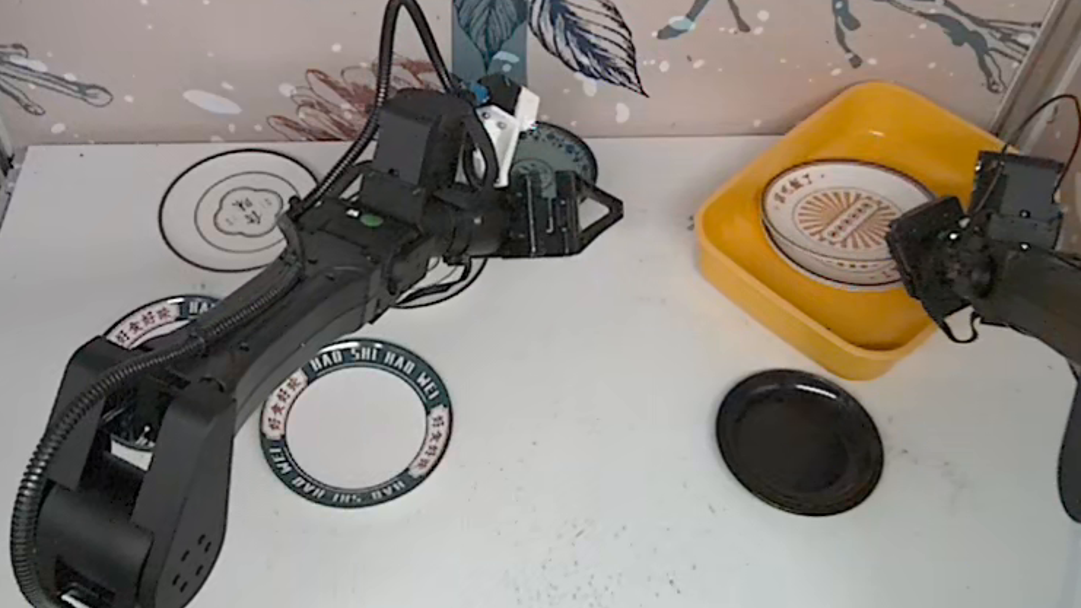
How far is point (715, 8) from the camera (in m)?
1.137
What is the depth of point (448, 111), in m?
0.755
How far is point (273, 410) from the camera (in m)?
0.994
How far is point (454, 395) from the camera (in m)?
1.014
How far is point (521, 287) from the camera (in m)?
1.097
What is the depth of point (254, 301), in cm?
62.3
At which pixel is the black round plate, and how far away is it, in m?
(791, 436), 0.968 m
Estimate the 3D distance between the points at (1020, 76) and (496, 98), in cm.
69.7
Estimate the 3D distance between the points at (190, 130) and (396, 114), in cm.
57.0
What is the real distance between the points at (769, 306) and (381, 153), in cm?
45.4
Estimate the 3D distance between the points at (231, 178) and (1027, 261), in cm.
79.6
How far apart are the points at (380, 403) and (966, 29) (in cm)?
75.2
